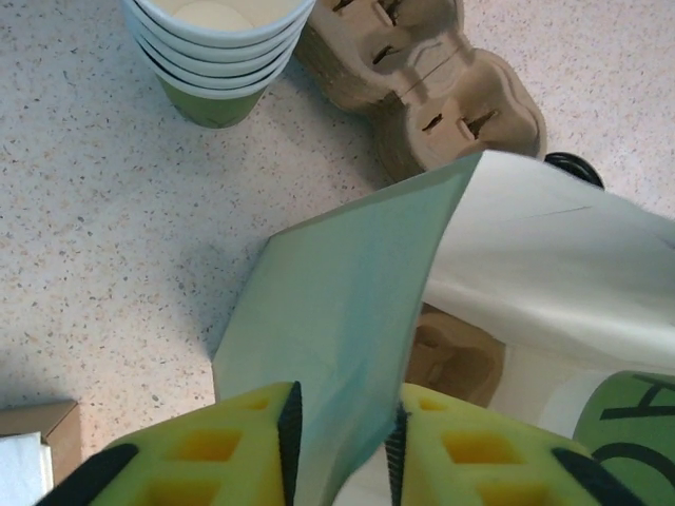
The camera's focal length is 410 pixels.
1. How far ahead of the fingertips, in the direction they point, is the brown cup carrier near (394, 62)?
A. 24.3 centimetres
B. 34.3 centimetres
A
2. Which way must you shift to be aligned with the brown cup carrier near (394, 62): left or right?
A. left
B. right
B
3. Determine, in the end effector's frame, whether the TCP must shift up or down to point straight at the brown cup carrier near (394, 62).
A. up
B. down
A
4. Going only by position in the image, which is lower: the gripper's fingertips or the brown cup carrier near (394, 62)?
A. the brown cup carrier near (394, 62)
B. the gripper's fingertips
B
